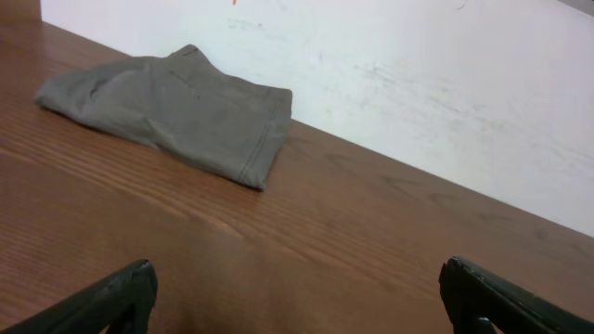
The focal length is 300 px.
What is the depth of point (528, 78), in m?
0.52
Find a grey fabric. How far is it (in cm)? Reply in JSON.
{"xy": [163, 102], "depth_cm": 41.4}
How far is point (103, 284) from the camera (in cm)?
7.6
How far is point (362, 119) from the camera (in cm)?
58.8
